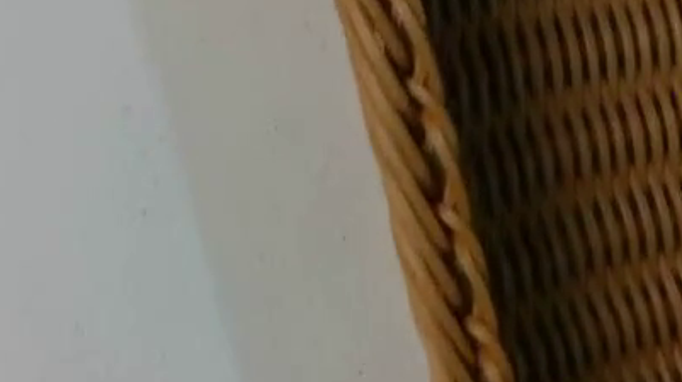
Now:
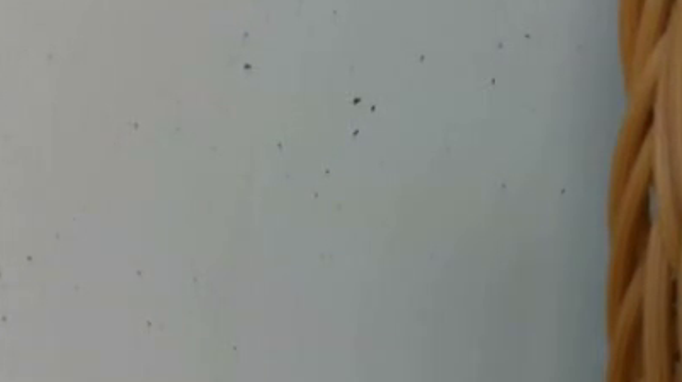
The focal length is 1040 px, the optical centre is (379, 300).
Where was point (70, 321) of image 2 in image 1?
[203, 167]
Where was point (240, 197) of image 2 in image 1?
[294, 57]
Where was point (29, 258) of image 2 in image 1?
[165, 133]
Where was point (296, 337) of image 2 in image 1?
[367, 144]
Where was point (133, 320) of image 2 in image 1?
[245, 157]
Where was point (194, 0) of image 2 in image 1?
out of view
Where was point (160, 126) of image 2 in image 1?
[223, 24]
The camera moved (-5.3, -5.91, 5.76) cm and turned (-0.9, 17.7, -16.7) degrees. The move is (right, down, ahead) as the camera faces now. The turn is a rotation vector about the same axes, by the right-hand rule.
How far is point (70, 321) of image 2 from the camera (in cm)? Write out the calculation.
Same point in image 1: (203, 167)
Lens distortion: small
With the camera's turn undone = (203, 167) rotated by (0.9, -17.7, 16.7) degrees = (-98, 36)
Parallax in y = 36 − 321 = -285 px
Pixels from centre = 36 − 300 = -264 px
Depth = (focal length × move down − pixels from centre × move ahead) ÷ parallax = (1040 × (-5.91) − (-264) × 5.76) ÷ (-285) = (-6146.4 − (-1520.64)) ÷ (-285) = -4625.76 ÷ (-285) = 16.2 cm
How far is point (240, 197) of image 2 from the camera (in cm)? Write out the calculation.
Same point in image 1: (294, 57)
Lens distortion: small
With the camera's turn undone = (294, 57) rotated by (0.9, -17.7, 16.7) degrees = (39, -41)
Parallax in y = -41 − 197 = -238 px
Pixels from centre = -41 − 300 = -341 px
Depth = (focal length × move down − pixels from centre × move ahead) ÷ parallax = (1040 × (-5.91) − (-341) × 5.76) ÷ (-238) = (-6146.4 − (-1964.16)) ÷ (-238) = -4182.24 ÷ (-238) = 17.6 cm
